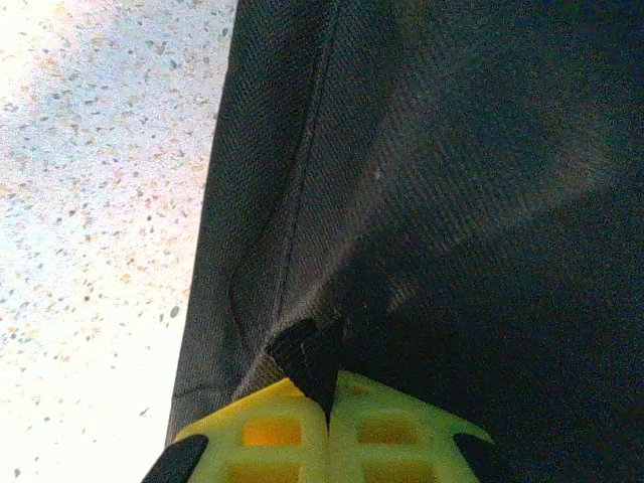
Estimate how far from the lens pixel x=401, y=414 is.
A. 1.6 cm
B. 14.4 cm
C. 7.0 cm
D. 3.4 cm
C.
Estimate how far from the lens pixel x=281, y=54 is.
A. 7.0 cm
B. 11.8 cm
B.
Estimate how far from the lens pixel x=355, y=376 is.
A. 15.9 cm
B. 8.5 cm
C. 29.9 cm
B.
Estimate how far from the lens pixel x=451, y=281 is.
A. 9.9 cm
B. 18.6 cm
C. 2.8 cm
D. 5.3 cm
A.
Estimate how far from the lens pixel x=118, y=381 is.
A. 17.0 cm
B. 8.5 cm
A.
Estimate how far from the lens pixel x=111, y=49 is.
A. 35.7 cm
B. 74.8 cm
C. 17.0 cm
C.
